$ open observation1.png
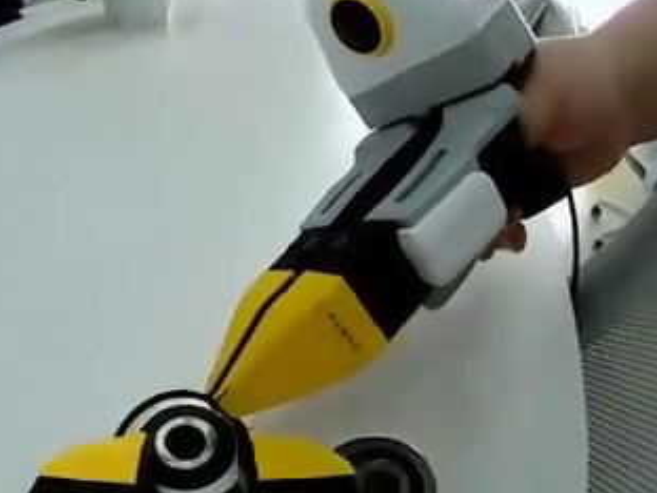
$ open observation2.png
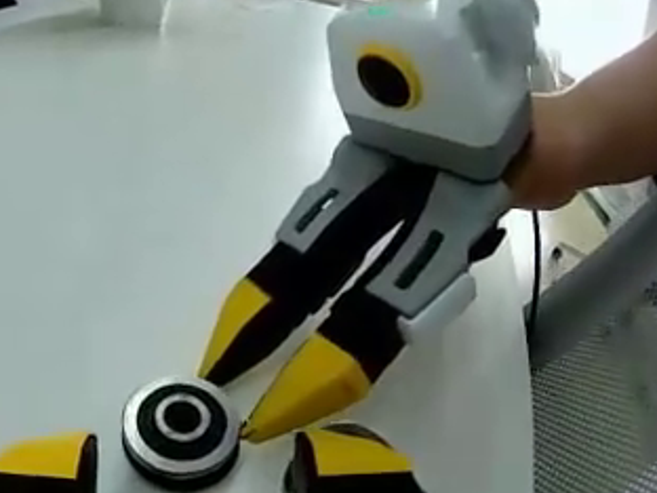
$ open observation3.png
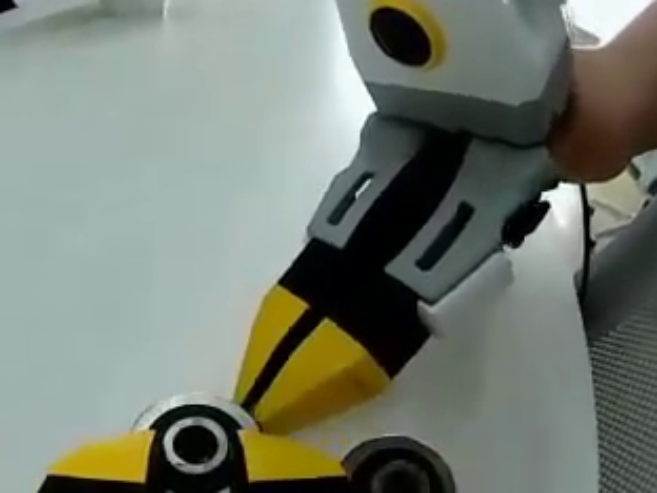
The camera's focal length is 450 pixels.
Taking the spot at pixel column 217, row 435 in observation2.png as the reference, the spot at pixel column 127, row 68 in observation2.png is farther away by 33.3 centimeters.
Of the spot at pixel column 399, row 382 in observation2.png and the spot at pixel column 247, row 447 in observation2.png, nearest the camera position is the spot at pixel column 247, row 447 in observation2.png.
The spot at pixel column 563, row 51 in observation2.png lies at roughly 432.4 centimeters from the camera.
